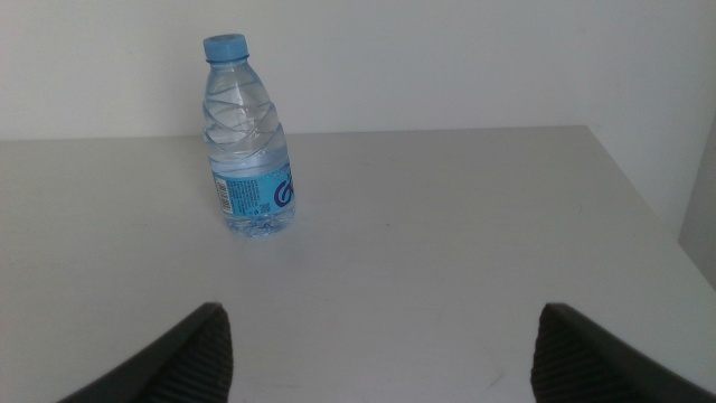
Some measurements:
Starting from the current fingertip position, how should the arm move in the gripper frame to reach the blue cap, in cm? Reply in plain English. Should be 10 cm to the left, 5 cm up and 28 cm forward.
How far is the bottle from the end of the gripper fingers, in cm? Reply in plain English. Approximately 29 cm.
